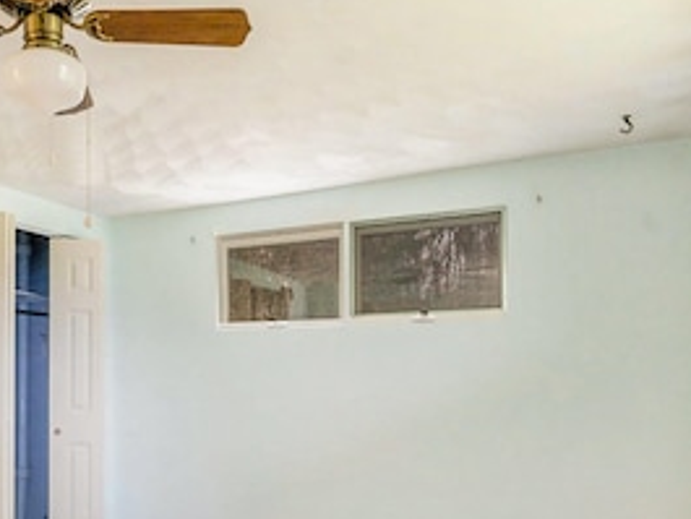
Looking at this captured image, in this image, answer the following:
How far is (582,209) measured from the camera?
13.2 feet

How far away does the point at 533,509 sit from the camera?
3.87 meters

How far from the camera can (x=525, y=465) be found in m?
3.92

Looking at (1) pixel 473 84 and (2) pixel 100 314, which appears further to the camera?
(2) pixel 100 314

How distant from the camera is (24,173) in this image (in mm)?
3825

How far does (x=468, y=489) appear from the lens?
3974 mm

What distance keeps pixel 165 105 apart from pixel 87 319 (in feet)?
6.81

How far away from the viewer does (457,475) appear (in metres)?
4.01

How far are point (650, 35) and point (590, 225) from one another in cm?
139

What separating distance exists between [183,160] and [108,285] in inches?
63.4

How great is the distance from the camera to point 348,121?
3.34 m

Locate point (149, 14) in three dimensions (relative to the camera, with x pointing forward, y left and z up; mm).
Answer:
(1803, 488, 593)

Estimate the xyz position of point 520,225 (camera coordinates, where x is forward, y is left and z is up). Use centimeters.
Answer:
(412, -84, 14)

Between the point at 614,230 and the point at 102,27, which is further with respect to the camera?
the point at 614,230

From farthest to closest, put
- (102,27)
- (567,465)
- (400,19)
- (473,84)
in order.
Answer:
(567,465) > (473,84) > (400,19) > (102,27)

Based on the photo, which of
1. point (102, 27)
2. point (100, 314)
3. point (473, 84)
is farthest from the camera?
point (100, 314)

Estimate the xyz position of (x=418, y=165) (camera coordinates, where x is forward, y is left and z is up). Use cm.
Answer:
(413, -33, 47)

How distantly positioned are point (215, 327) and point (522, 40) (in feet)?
8.67

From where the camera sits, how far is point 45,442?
16.0ft

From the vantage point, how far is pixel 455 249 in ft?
14.0

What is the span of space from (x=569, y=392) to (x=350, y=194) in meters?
1.60

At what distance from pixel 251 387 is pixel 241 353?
0.23 metres
